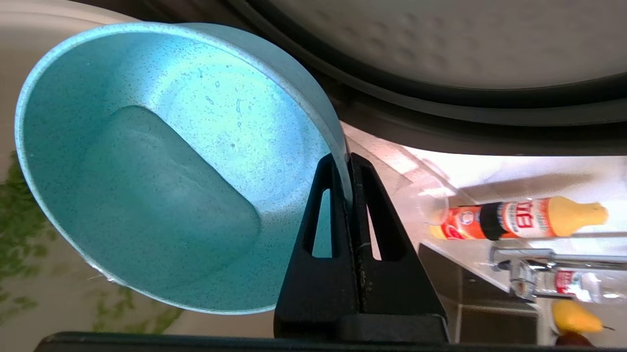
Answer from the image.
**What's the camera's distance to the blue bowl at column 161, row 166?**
Close to 15.6 centimetres.

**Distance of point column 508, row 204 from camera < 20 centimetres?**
no

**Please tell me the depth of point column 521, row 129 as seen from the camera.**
Roughly 14.2 centimetres from the viewpoint.

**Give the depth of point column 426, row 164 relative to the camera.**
Close to 53.7 centimetres.

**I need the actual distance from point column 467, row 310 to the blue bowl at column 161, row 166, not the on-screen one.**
About 106.1 centimetres, straight-line.

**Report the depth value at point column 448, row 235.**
Maybe 55.8 centimetres.

